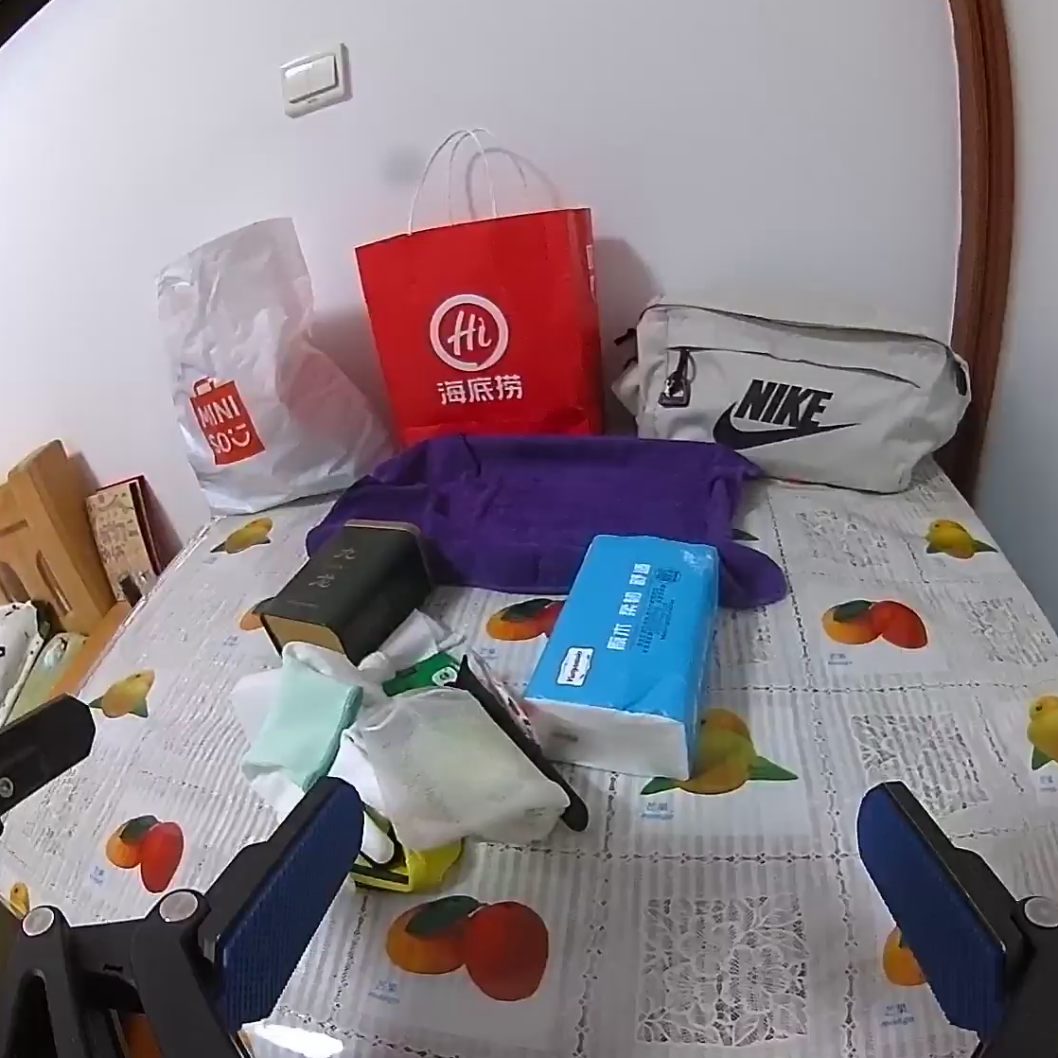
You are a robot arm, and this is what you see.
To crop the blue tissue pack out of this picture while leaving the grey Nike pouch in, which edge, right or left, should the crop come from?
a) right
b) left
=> b
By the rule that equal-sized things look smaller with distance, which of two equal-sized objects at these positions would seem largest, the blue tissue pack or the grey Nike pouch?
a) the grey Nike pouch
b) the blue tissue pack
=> b
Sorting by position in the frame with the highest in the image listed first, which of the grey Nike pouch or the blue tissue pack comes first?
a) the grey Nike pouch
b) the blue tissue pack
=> a
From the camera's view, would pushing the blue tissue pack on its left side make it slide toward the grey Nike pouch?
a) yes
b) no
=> a
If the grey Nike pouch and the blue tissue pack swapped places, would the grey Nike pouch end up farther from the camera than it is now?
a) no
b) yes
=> a
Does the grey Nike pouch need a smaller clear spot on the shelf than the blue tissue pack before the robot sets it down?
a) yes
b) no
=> b
